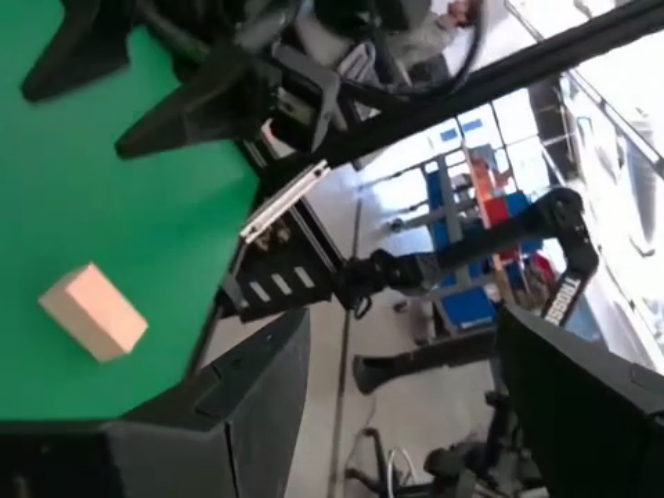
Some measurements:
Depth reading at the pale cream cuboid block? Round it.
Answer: 11 inches
